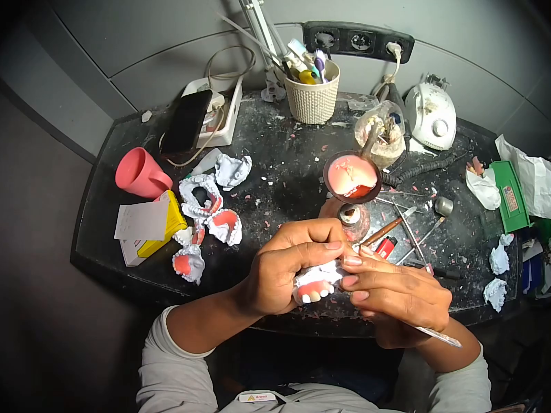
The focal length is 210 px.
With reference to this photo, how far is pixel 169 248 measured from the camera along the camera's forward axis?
0.354 m

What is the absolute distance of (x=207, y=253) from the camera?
345 mm

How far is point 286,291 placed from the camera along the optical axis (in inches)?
6.65

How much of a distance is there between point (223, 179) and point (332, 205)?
0.193 m

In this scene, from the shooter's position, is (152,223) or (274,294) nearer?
(274,294)

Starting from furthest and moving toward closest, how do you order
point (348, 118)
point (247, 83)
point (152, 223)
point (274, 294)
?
point (247, 83) → point (348, 118) → point (152, 223) → point (274, 294)

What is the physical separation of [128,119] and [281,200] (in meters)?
0.573

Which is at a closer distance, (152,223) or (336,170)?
(336,170)

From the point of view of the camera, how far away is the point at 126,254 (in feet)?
1.082

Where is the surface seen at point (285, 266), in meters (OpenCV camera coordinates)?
(0.008, 0.048, 0.166)

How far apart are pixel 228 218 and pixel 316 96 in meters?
0.248

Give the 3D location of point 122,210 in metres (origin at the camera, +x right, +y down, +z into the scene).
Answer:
(-0.321, 0.004, 0.361)

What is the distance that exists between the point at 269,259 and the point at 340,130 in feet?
1.040

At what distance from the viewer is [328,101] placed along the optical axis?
334 mm

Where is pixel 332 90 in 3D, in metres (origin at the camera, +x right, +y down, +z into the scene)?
(0.095, -0.198, 0.310)

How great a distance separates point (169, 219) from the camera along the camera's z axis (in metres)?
0.340

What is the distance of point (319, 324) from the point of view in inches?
11.18

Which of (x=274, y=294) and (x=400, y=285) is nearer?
(x=400, y=285)

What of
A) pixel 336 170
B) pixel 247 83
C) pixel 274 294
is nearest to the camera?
pixel 274 294

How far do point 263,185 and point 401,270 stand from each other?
0.874 feet

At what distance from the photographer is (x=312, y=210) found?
0.341m

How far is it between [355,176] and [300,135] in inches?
7.24

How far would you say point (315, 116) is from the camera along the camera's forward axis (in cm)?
36.5
